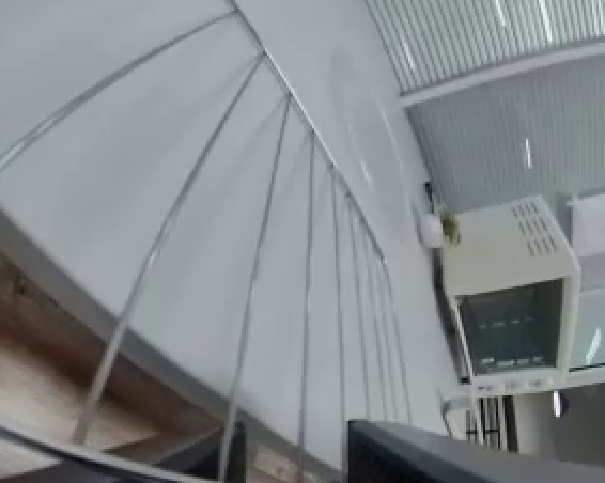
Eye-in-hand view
the spot at <80, 13> vs the rack at <257, 157> nearer ... The spot at <80, 13>
the spot at <340, 360> camera distance ... 19.1 cm
dist the rack at <257, 157> to the spot at <167, 45> ... 7.2 cm
sensor-to-spot at <167, 45> distance ... 12.0 cm
depth reading for the spot at <202, 67> ... 14.7 cm
the spot at <39, 231> depth value ... 7.3 cm
